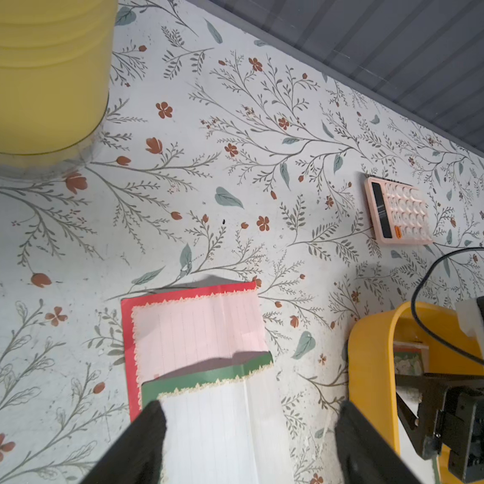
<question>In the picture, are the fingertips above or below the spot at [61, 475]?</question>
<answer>above</answer>
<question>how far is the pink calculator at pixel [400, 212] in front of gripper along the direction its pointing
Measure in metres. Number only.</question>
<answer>0.312</answer>
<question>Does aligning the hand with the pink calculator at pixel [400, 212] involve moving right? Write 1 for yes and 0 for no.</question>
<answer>1</answer>
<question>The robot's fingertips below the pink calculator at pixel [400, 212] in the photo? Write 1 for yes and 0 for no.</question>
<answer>1</answer>
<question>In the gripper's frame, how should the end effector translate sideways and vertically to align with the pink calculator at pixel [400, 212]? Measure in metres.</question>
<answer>0.209 to the right / 0.042 down</answer>
